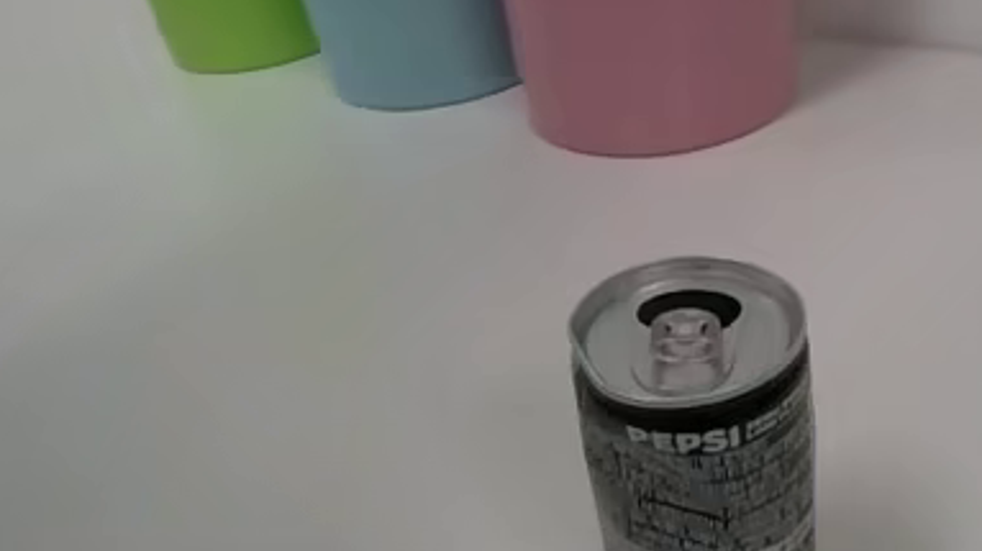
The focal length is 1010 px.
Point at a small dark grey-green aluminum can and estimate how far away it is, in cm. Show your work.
Position in the image: (698, 503)
Opposite edges: (590, 482), (815, 465)
Size in pixels = sqrt((815 - 590)^2 + (482 - 465)^2) = 226 px
True size: about 5.2 cm
Distance = focal length * true size / size in pixels = 1010 * 5.2 / 226 = 23.2 cm
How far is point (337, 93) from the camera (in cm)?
61.8
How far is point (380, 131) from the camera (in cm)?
57.6
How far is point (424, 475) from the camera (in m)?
0.344
